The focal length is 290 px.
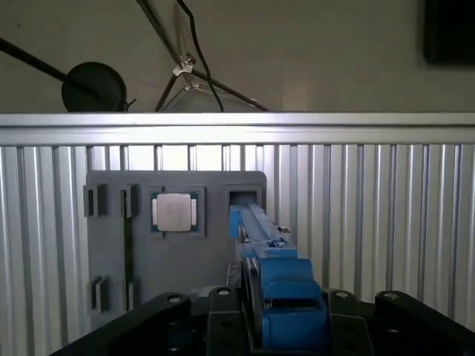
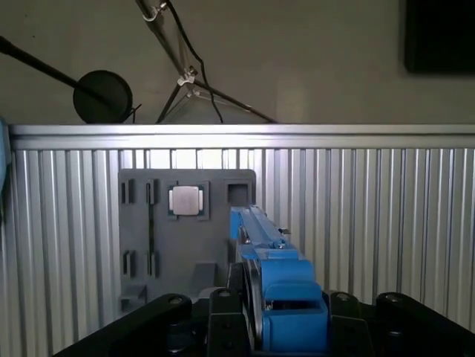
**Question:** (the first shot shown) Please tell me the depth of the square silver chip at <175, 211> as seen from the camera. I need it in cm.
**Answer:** 32.2 cm

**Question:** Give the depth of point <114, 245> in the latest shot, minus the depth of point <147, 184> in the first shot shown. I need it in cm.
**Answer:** 11.7 cm

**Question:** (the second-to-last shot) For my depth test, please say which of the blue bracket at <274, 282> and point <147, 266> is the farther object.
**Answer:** point <147, 266>

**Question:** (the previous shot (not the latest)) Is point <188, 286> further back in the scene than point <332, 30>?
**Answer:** no

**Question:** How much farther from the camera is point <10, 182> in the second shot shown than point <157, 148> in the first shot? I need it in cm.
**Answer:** 9.4 cm

